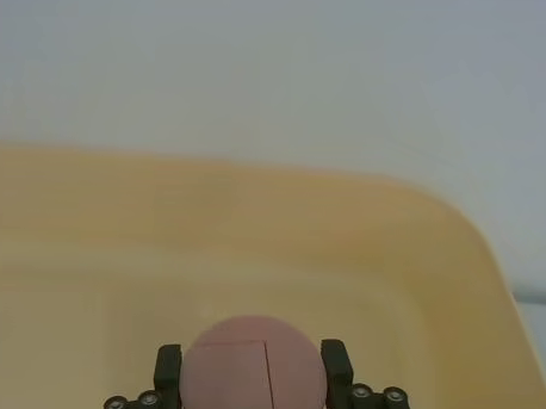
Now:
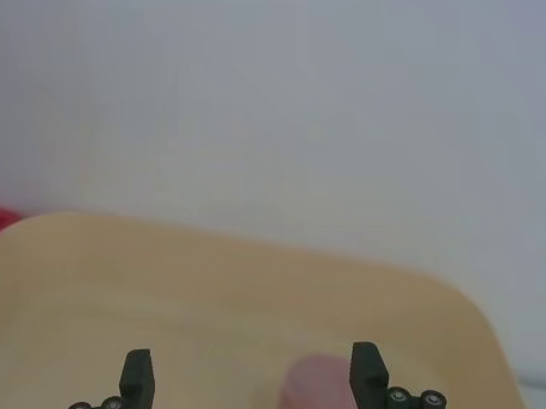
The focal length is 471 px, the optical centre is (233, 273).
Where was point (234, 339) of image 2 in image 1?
[163, 287]
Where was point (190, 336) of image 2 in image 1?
[106, 289]
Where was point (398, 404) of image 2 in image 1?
on the gripper
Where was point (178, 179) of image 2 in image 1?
[48, 70]
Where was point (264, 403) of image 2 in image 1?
hidden
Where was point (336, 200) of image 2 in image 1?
[284, 86]
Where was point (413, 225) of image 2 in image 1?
[394, 115]
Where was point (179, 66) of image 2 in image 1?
out of view
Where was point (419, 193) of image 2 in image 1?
[404, 66]
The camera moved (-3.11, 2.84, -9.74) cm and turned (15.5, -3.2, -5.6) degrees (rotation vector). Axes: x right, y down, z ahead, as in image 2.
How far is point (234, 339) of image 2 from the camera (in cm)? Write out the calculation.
Same point in image 1: (163, 287)
Lens distortion: small
With the camera's turn undone = (163, 287) rotated by (-15.5, 3.2, 5.6) degrees = (180, 412)
Shift in y = 412 − 339 = 73 px
Pixels from centre = 412 − 273 = 139 px
Depth = (focal length × move down − pixels from centre × move ahead) ÷ shift = (471 × 2.84 − 139 × (-9.74)) ÷ 73 = (1337.64 − (-1353.86)) ÷ 73 = 2691.5 ÷ 73 = 36.9 cm
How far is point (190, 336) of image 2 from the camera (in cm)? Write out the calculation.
Same point in image 1: (106, 289)
Lens distortion: small
With the camera's turn undone = (106, 289) rotated by (-15.5, 3.2, 5.6) degrees = (122, 408)
Shift in y = 408 − 336 = 72 px
Pixels from centre = 408 − 273 = 135 px
Depth = (focal length × move down − pixels from centre × move ahead) ÷ shift = (471 × 2.84 − 135 × (-9.74)) ÷ 72 = (1337.64 − (-1314.9)) ÷ 72 = 2652.54 ÷ 72 = 36.8 cm
